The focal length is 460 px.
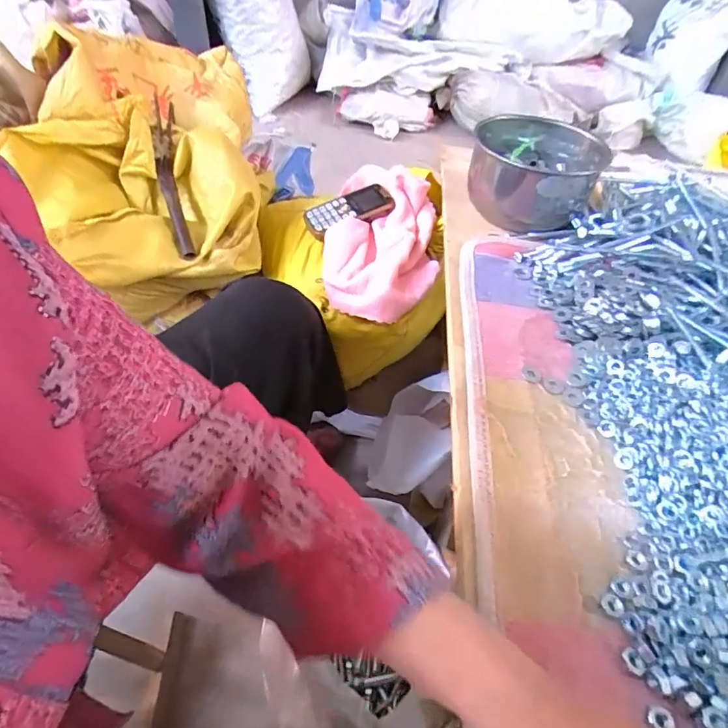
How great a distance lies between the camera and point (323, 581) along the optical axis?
9.37 inches

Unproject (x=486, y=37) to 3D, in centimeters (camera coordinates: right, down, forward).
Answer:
(49.8, -133.3, 188.3)

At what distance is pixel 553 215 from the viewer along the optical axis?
1.896 ft

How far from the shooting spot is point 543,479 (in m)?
0.357

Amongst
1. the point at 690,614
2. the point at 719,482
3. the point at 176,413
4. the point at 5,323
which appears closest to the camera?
the point at 5,323

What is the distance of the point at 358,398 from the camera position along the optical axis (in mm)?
763

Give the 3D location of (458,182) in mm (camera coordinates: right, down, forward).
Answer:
(136, -262, 664)

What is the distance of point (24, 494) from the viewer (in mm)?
203

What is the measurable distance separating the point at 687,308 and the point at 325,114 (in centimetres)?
178.7

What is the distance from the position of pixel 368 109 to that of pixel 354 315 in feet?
5.009

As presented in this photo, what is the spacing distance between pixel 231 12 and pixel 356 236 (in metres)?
1.386

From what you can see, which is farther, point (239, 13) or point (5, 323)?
point (239, 13)

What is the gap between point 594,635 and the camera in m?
0.288

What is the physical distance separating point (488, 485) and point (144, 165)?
1.913 ft

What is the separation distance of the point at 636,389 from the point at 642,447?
60 mm

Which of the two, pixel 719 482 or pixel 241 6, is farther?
pixel 241 6

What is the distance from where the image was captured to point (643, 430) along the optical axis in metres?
0.384

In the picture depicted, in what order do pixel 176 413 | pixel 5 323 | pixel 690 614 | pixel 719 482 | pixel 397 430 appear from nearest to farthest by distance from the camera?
pixel 5 323 → pixel 176 413 → pixel 690 614 → pixel 719 482 → pixel 397 430

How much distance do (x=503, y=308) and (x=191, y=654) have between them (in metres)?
0.660

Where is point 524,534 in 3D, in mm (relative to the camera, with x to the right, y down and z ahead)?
(114, 121, 326)

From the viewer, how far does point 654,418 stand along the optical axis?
0.390 metres

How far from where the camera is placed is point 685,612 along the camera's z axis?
0.293m
